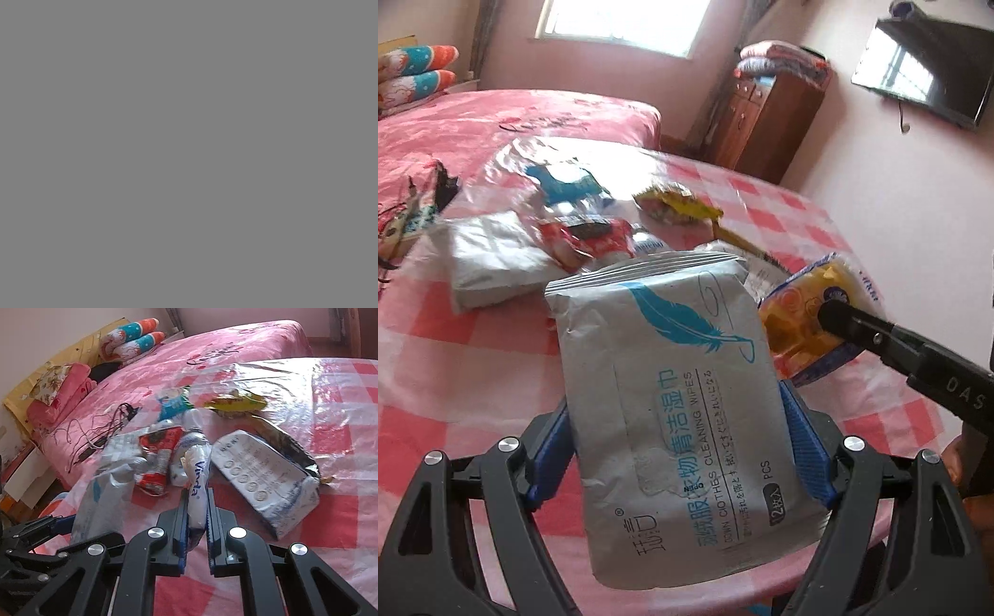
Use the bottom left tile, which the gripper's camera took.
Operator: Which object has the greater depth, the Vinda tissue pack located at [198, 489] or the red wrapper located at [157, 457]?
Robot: red wrapper
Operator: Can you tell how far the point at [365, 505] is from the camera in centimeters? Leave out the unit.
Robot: 12.7
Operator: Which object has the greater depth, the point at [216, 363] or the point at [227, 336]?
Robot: point at [227, 336]
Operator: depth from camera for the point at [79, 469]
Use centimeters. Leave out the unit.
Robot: 62.5
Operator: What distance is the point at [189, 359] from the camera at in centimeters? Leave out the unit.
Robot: 98.6
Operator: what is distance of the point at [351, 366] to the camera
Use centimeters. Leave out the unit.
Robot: 26.9
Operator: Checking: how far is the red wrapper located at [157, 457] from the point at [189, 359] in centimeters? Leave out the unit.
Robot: 91.1
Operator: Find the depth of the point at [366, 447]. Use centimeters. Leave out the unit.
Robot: 16.1
